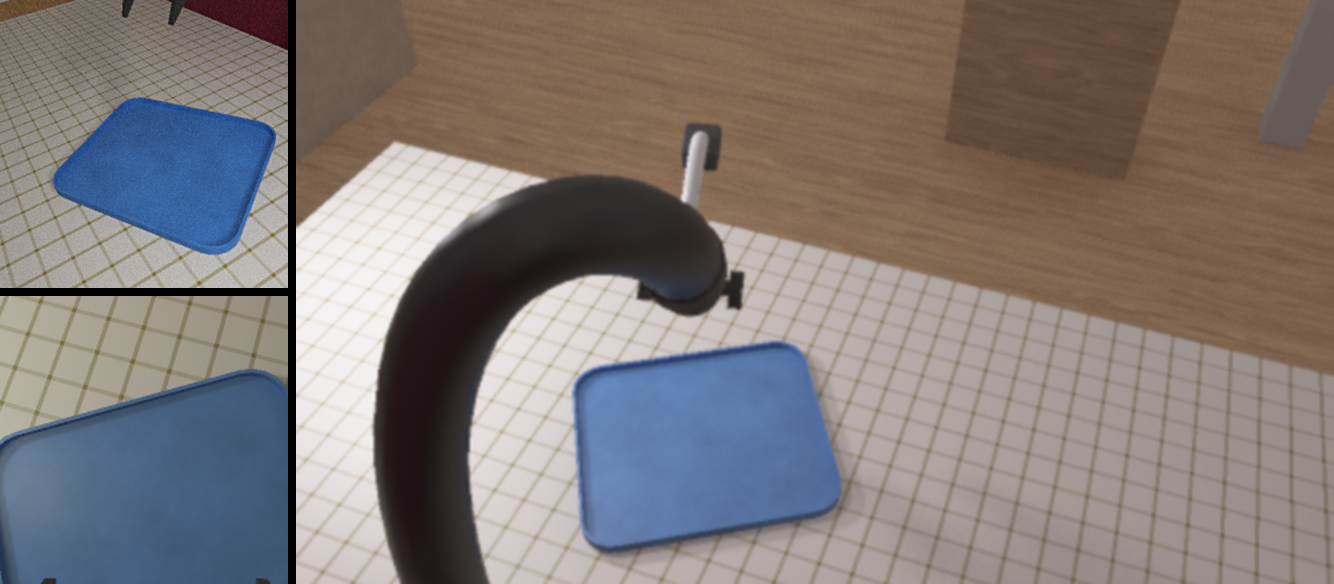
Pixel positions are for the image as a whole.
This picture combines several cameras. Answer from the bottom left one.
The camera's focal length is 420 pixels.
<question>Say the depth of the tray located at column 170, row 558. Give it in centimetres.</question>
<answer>The distance from the camera to the tray located at column 170, row 558 is 36.1 centimetres.</answer>
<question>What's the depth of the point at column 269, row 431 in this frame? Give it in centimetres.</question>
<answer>Looking through the camera, the point at column 269, row 431 is about 36.8 centimetres away.</answer>
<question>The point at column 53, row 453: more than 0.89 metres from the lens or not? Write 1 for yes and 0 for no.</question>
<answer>0</answer>
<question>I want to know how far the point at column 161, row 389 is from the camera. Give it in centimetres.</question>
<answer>The point at column 161, row 389 has a depth from the camera of 38.5 centimetres.</answer>
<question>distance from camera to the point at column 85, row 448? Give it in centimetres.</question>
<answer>The point at column 85, row 448 has a depth from the camera of 38.1 centimetres.</answer>
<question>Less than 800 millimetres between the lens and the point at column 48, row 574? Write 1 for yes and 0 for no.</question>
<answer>1</answer>
